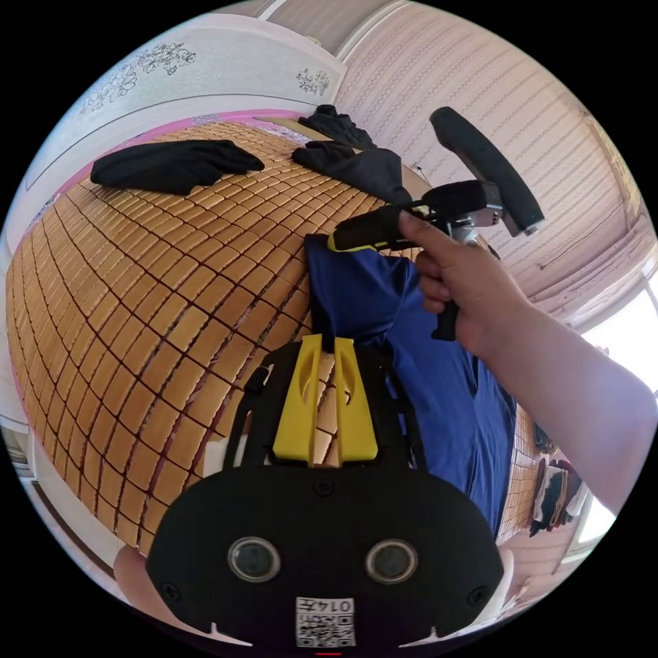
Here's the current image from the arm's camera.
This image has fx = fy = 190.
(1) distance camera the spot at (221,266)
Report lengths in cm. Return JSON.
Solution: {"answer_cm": 21.0}
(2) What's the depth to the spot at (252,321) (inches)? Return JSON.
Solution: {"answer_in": 8.0}
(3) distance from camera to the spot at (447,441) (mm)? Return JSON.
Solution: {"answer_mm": 256}
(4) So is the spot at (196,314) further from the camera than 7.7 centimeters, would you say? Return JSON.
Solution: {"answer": true}
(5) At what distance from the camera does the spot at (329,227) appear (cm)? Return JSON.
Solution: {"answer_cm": 32.9}
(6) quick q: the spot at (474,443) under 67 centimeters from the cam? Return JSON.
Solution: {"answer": true}
